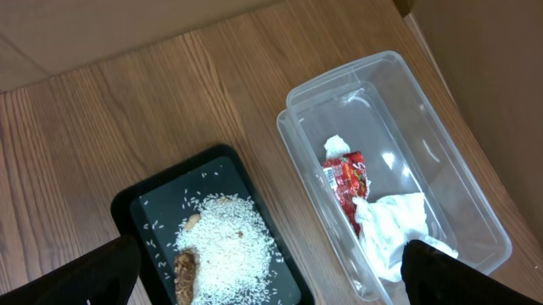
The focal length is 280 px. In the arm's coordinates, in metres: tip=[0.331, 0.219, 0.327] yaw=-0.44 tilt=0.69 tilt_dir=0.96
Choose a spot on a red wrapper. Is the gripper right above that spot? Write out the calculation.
Red wrapper: at (344, 169)
Going straight down, the gripper lands at: (239, 223)
Offset right in the image ≈ 0.150 m
Offset up in the image ≈ 0.081 m
Image right, in the arm's axes = (cos(yaw), sin(yaw)) = (cos(-0.44), sin(-0.44)) = (0.905, -0.426)
Image up, in the arm's axes = (-sin(yaw), cos(yaw)) = (0.426, 0.905)
Move = offset right × image right + offset up × image up = 0.150 × (0.905, -0.426) + 0.081 × (0.426, 0.905) = (0.170, 0.009) m
Goal = tip + move = (0.331, 0.219) + (0.170, 0.009) = (0.501, 0.228) m
Distance to move = √(0.170² + 0.009²) = 0.170 m
Lined up (within 0.02 m)? 0.170 ≥ 0.02, so no
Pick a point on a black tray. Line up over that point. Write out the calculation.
Black tray: at (149, 202)
Going straight down, the gripper lands at: (239, 223)
Offset right in the image ≈ -0.131 m
Offset up in the image ≈ 0.028 m
Image right, in the arm's axes = (cos(yaw), sin(yaw)) = (cos(-0.44), sin(-0.44)) = (0.905, -0.426)
Image up, in the arm's axes = (-sin(yaw), cos(yaw)) = (0.426, 0.905)
Move = offset right × image right + offset up × image up = -0.131 × (0.905, -0.426) + 0.028 × (0.426, 0.905) = (-0.107, 0.081) m
Goal = tip + move = (0.331, 0.219) + (-0.107, 0.081) = (0.224, 0.300) m
Distance to move = √((-0.107)² + 0.081²) = 0.134 m
Already lined up (within 0.02 m)? 0.134 ≥ 0.02, so no
